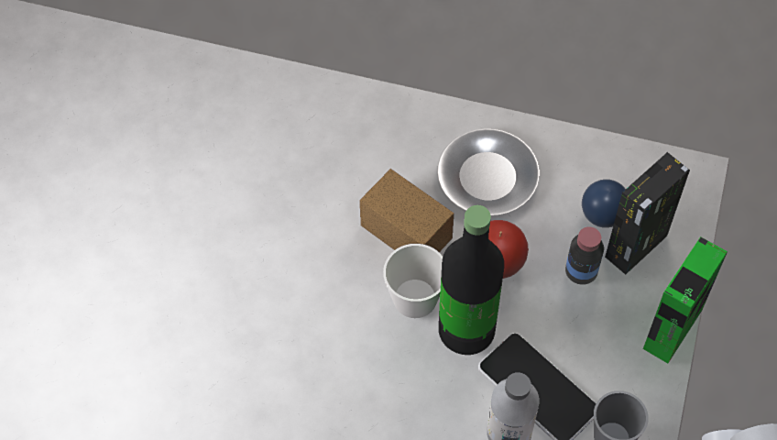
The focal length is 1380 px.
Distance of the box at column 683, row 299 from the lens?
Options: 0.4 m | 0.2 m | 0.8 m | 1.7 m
1.7 m

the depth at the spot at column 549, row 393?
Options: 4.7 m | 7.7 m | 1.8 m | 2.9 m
1.8 m

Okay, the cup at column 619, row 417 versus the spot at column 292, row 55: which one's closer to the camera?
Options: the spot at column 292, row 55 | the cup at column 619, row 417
the cup at column 619, row 417

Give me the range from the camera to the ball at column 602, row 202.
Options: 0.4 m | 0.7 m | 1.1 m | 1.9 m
1.9 m

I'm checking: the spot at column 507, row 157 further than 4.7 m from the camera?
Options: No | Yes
No

